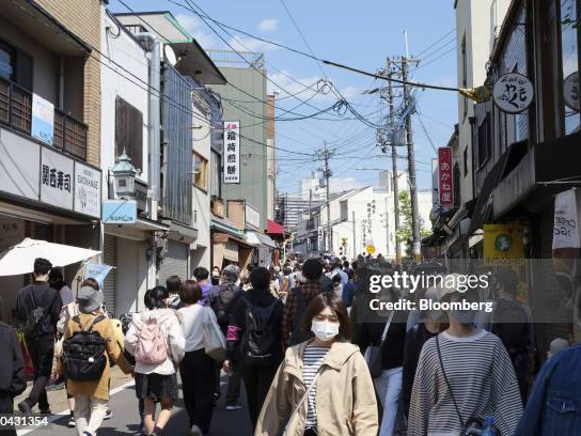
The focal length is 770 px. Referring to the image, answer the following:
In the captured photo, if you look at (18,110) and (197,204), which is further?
(197,204)

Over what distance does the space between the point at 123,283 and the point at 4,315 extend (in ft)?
18.9

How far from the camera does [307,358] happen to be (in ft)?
15.4

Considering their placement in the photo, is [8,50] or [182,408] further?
[8,50]

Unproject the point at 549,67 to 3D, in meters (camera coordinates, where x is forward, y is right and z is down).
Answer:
(12.49, 4.22, -2.45)

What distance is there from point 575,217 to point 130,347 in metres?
5.06

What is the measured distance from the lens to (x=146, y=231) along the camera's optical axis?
21.1 meters

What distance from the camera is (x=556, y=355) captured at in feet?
11.2

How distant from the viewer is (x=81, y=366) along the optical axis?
738 cm

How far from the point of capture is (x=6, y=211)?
13526 millimetres

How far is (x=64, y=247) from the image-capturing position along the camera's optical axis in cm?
1305

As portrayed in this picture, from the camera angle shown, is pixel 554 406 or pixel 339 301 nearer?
pixel 554 406

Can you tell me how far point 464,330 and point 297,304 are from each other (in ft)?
11.0

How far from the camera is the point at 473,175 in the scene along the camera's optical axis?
24023mm

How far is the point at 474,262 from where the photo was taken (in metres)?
14.1

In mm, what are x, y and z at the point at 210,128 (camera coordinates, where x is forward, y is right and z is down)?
(29875, -3090, -3463)

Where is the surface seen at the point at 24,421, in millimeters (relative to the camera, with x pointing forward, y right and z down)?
(8968, -3099, 2366)

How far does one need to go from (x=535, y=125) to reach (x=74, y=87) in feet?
31.8

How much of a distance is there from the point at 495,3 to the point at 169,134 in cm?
1096

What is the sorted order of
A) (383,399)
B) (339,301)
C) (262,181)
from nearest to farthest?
(339,301) < (383,399) < (262,181)

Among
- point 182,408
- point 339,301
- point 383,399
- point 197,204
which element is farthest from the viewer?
point 197,204

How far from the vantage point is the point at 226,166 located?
32.0m

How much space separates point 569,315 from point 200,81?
22.3 metres
